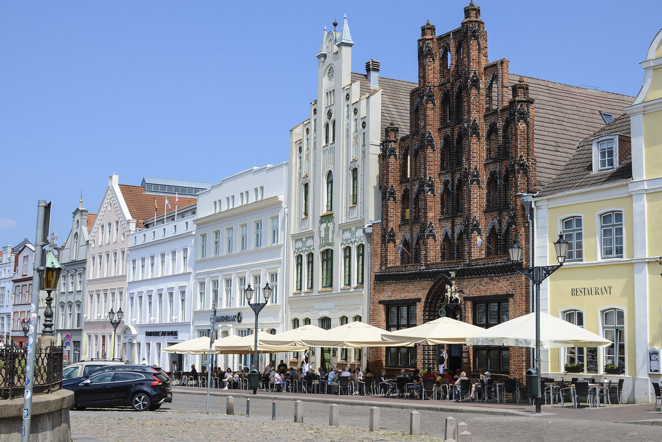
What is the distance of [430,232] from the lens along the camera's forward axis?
128 feet

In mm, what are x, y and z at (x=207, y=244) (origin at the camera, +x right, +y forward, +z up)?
(-8066, 58688, -1534)

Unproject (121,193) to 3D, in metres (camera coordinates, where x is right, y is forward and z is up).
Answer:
(-17.37, 74.25, 2.26)

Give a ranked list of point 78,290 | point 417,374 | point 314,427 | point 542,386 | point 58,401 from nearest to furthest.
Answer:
1. point 58,401
2. point 314,427
3. point 542,386
4. point 417,374
5. point 78,290

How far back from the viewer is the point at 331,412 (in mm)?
20578

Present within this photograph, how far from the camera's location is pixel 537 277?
1011 inches

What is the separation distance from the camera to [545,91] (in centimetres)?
4031

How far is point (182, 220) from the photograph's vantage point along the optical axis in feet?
205

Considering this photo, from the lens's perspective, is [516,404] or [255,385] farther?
[255,385]

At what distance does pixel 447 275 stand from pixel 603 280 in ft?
26.5

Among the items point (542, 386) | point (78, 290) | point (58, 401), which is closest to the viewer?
point (58, 401)

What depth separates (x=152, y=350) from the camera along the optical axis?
2549 inches

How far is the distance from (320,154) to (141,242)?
83.4 ft

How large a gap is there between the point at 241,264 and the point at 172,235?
10912 mm

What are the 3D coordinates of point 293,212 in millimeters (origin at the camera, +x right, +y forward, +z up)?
(-2094, 49719, 474)

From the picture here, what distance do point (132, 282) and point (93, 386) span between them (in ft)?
141

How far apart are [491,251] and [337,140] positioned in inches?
513

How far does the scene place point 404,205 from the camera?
4144cm

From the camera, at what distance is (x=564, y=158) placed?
36.3m

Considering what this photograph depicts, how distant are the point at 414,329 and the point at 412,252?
7.74m

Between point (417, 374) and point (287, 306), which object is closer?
point (417, 374)

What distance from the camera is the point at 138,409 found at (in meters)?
27.2

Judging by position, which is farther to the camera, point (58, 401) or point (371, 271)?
point (371, 271)
